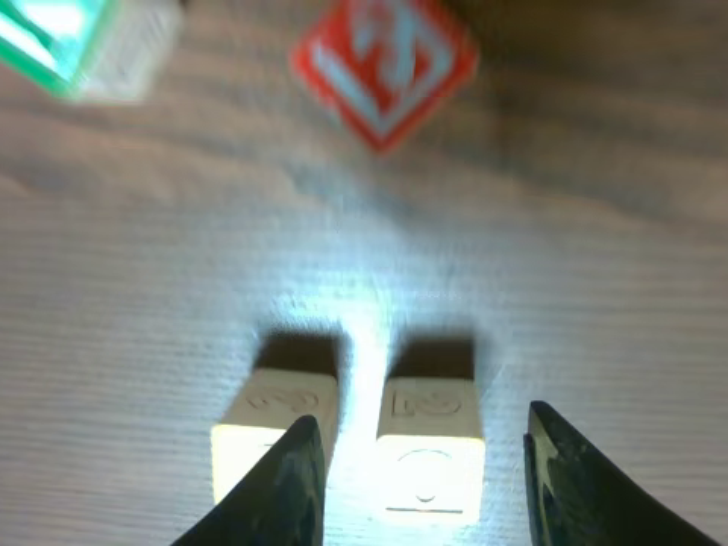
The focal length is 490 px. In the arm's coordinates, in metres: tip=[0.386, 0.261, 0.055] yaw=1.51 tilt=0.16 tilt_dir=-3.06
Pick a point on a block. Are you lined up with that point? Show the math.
Block: pixel (431, 446)
Spot straight below the gripper: (416, 329)
Error right in the picture ≈ 0.005 m
Error up in the picture ≈ -0.023 m
Picture right, in the arm's axes = (cos(yaw), sin(yaw)) = (cos(1.51), sin(1.51)) = (0.061, 0.998)
Picture up, in the arm's axes = (-sin(yaw), cos(yaw)) = (-0.998, 0.061)
Move = error right * picture right + error up * picture up = 0.005 * (0.061, 0.998) + (-0.023) * (-0.998, 0.061) = (0.023, 0.004) m
New position = tip + move = (0.386, 0.261) + (0.023, 0.004) = (0.409, 0.265) m
Length of the move = sqrt(0.023^2 + 0.004^2) = 0.023 m
Lined up (within 0.02 m)? 0.023 >= 0.02, so no
